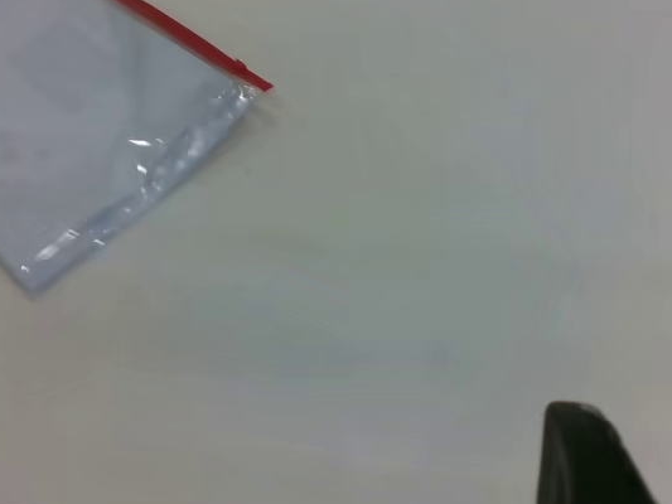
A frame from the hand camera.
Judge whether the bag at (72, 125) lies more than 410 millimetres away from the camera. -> yes
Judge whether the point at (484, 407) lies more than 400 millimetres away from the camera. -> yes
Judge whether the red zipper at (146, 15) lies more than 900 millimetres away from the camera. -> no
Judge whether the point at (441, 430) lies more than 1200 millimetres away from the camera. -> no
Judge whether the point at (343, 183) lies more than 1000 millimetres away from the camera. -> no
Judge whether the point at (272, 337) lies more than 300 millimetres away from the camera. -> yes
